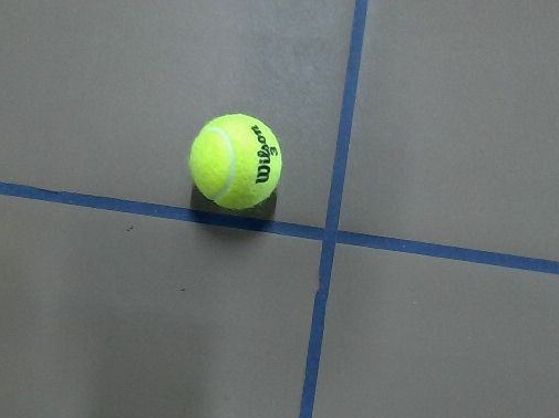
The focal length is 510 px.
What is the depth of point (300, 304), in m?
0.40
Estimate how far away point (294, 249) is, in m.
0.41
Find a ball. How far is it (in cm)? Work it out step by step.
Position in the image: (236, 152)
Endpoints: (235, 114), (235, 209)
Size in the image = 209 − 114 = 95 px
Actual size ≈ 6.7 cm
Depth = focal length × actual size / size in the image = 510 × 6.7 / 95 = 36.0 cm
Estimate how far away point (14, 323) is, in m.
0.41
